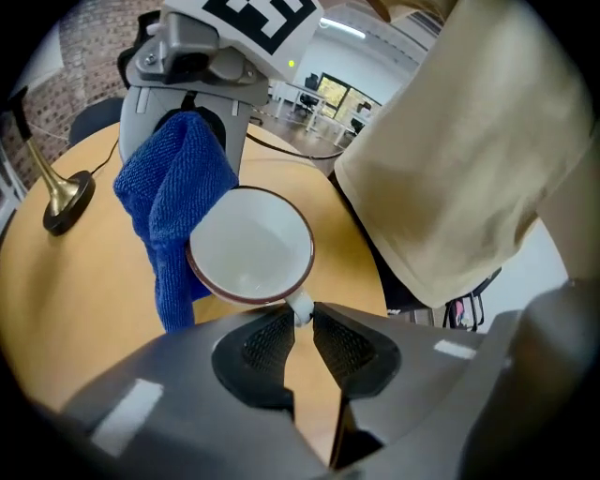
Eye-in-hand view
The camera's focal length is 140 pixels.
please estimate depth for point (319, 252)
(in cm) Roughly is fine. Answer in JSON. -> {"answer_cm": 21}
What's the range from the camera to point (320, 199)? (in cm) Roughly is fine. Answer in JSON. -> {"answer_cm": 28}
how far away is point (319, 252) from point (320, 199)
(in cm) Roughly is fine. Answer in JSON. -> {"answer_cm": 12}
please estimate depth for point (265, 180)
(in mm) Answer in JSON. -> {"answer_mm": 244}
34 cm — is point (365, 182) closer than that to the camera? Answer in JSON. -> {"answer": true}
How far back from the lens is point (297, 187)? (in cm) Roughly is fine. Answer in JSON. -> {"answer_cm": 27}
